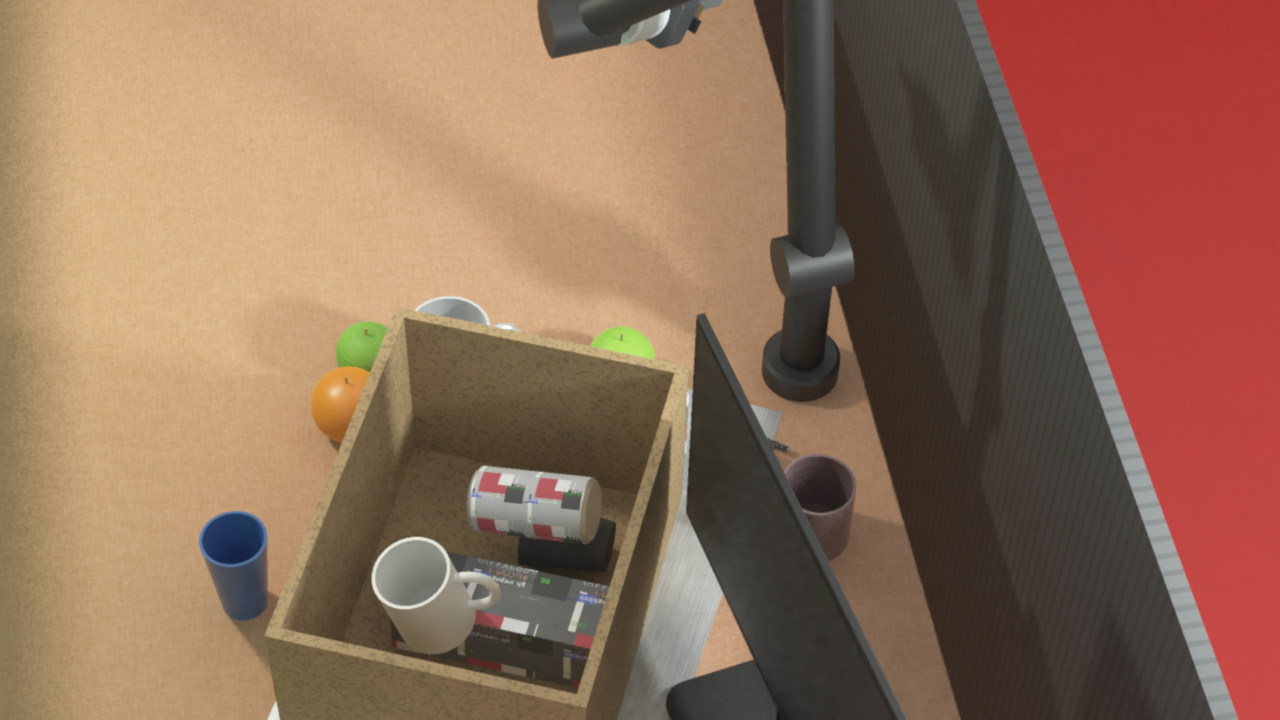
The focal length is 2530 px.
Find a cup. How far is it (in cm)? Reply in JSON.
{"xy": [237, 562], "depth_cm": 255.4}
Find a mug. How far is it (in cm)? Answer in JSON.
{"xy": [428, 595], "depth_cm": 247.1}
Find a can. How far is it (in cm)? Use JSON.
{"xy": [534, 504], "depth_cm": 248.0}
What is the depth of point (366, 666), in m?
2.281
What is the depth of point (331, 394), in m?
2.646
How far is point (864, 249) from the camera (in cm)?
327.0
